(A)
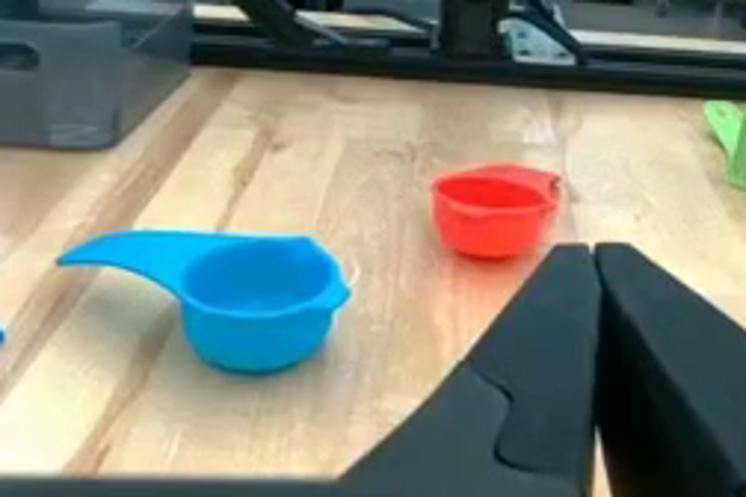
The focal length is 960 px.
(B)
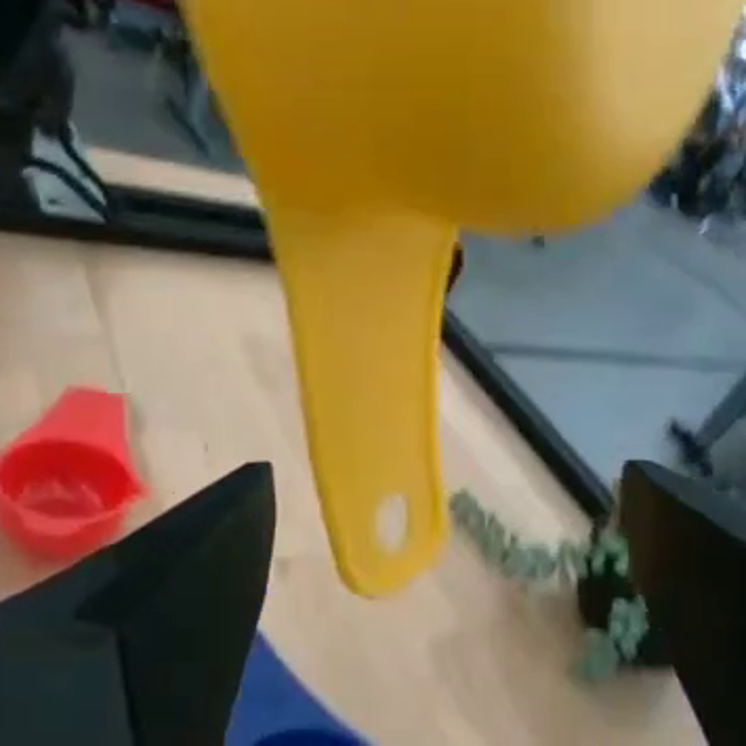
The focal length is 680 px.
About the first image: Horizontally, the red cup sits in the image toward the right.
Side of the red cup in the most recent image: left.
